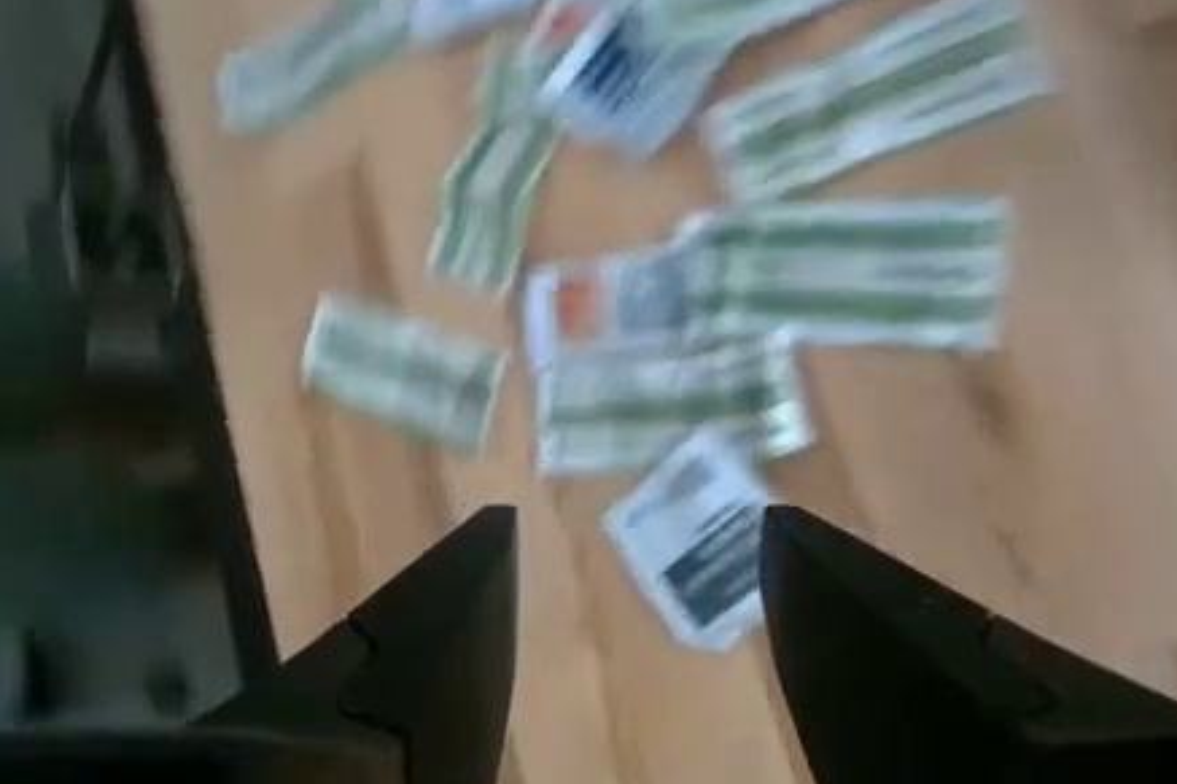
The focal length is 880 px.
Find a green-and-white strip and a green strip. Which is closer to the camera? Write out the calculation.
Green-and-white strip: at (418, 375), depth ≈ 30.3 cm
Green strip: at (987, 47), depth ≈ 22.6 cm
Depths: 22.6 < 30.3
Closer to the camera: green strip
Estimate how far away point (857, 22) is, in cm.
24.1
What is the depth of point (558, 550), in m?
0.277
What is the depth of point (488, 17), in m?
0.294
